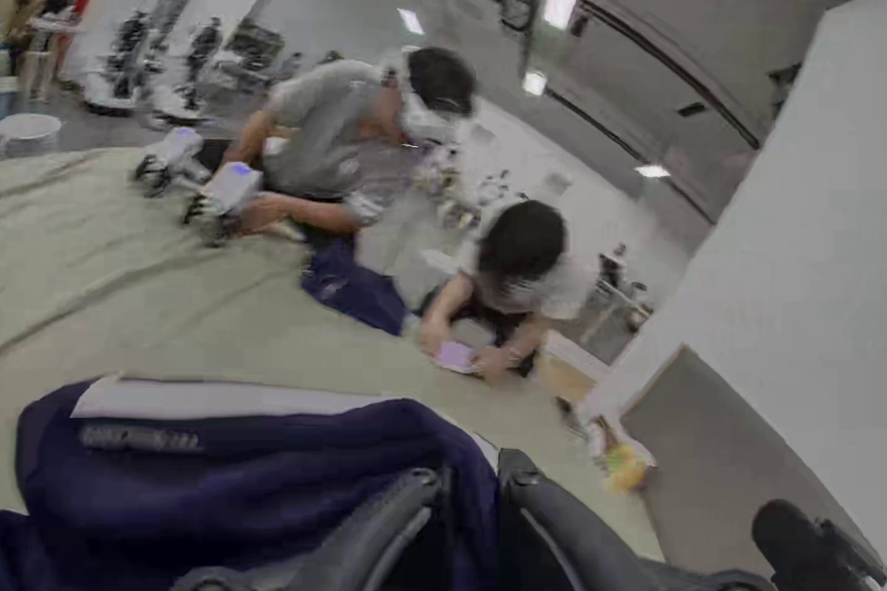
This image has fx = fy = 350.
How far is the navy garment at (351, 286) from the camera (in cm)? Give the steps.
Real size ~ 27.6 cm
Edges: (311, 256), (402, 326)
Apparent size = sqrt((402 - 311)**2 + (326 - 256)**2) = 115 px
Distance from the camera = focal length * real size / apparent size = 350 * 27.6 / 115 = 84.0 cm
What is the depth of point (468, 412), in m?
0.748
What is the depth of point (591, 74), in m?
7.640
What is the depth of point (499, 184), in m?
8.651
